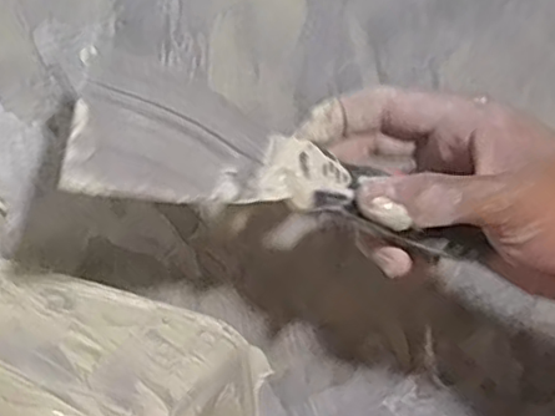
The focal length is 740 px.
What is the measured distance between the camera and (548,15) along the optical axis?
1.361ft

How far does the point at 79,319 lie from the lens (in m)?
0.373

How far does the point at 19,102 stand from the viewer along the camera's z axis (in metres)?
0.341

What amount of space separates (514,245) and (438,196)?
3.6 cm

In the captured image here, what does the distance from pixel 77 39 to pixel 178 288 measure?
16.0cm

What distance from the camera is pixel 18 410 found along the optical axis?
14.79 inches

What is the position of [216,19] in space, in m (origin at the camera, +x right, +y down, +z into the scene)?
(-0.030, -0.092, 0.352)

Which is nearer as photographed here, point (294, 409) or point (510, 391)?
point (294, 409)

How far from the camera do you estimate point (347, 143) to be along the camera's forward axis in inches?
13.22

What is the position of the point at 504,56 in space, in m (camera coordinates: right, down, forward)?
(0.127, -0.085, 0.419)

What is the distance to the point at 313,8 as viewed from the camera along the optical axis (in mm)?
364

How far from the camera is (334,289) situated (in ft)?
1.535

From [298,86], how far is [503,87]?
125mm

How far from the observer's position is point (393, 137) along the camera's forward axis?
340 millimetres

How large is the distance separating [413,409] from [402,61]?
0.281 meters

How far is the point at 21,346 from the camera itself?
1.223 feet

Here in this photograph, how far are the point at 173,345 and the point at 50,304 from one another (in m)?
0.067

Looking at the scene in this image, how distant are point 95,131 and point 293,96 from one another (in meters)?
0.144

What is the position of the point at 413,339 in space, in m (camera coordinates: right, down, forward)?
(0.093, 0.091, 0.519)
